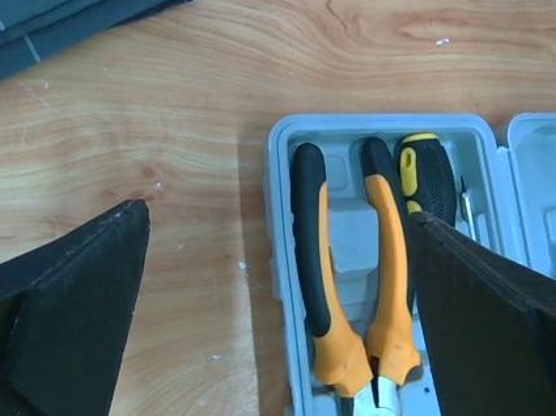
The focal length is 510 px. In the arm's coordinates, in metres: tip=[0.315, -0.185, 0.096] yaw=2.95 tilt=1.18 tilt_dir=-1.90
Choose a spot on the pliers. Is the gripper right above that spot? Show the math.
Pliers: at (342, 357)
Where the gripper would land: (219, 246)
Error right in the image ~ 0.048 m
Error up in the image ~ -0.045 m
Image right, in the arm's axes = (cos(yaw), sin(yaw)) = (cos(2.95), sin(2.95)) = (-0.982, 0.190)
Image up, in the arm's axes = (-sin(yaw), cos(yaw)) = (-0.190, -0.982)
Move = error right * image right + error up * image up = 0.048 * (-0.982, 0.190) + (-0.045) * (-0.190, -0.982) = (-0.039, 0.053) m
Target = tip + move = (0.315, -0.185) + (-0.039, 0.053) = (0.276, -0.132) m
Distance to move = sqrt((-0.039)**2 + 0.053**2) = 0.066 m
Lined up (within 0.02 m)? 0.066 >= 0.02, so no
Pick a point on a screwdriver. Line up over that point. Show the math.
Screwdriver: at (425, 174)
Where the gripper would land: (219, 246)
Error right in the image ~ 0.089 m
Error up in the image ~ 0.035 m
Image right, in the arm's axes = (cos(yaw), sin(yaw)) = (cos(2.95), sin(2.95)) = (-0.982, 0.190)
Image up, in the arm's axes = (-sin(yaw), cos(yaw)) = (-0.190, -0.982)
Move = error right * image right + error up * image up = 0.089 * (-0.982, 0.190) + 0.035 * (-0.190, -0.982) = (-0.094, -0.017) m
Target = tip + move = (0.315, -0.185) + (-0.094, -0.017) = (0.221, -0.202) m
Distance to move = sqrt((-0.094)**2 + (-0.017)**2) = 0.096 m
Lined up to begin with (within 0.02 m)? 0.096 >= 0.02, so no
